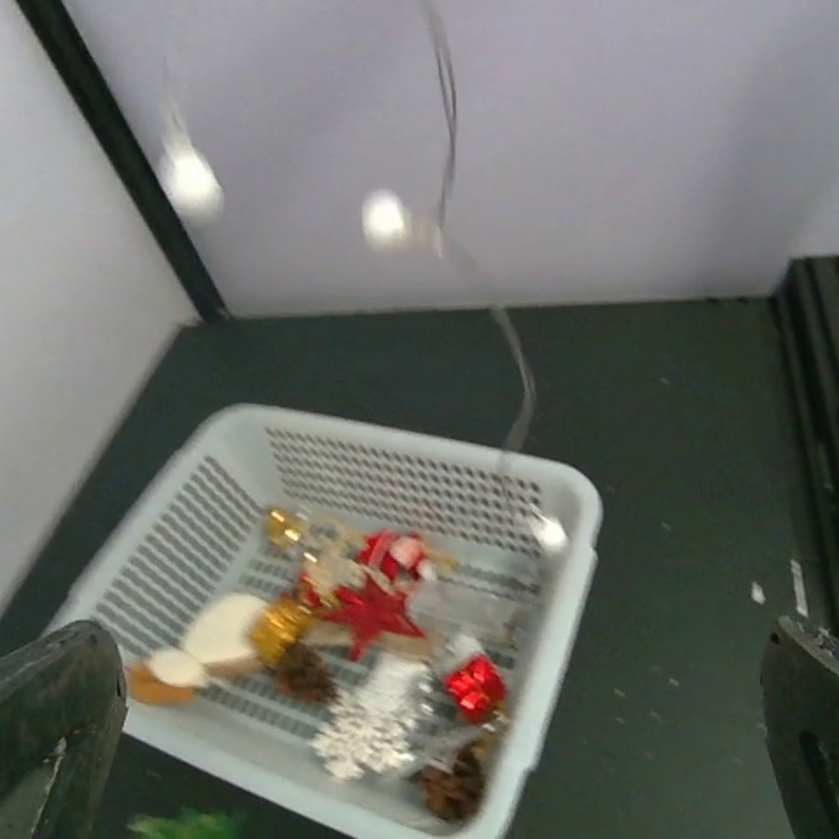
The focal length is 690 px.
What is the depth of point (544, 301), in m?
0.848
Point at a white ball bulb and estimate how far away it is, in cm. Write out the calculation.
Location: (191, 187)
Endpoints: (169, 143), (207, 218)
Apparent size = √((207 - 169)² + (218 - 143)²) = 84 px
True size ≈ 9.4 cm
Distance = focal length · true size / apparent size = 690 · 9.4 / 84 = 77.2 cm
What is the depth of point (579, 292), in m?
0.829
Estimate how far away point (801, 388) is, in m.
0.635
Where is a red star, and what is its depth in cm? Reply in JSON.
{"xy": [371, 610], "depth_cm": 53.8}
